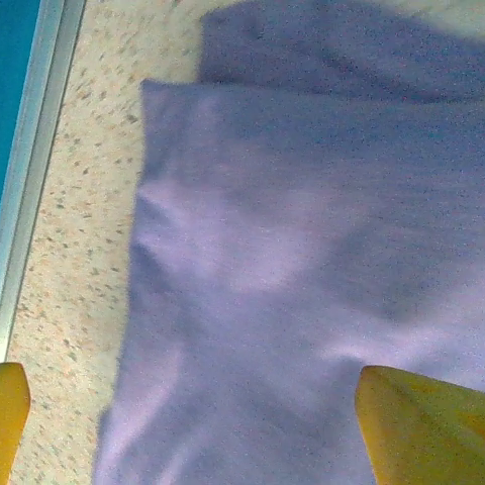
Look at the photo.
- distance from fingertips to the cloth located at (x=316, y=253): 7.8cm
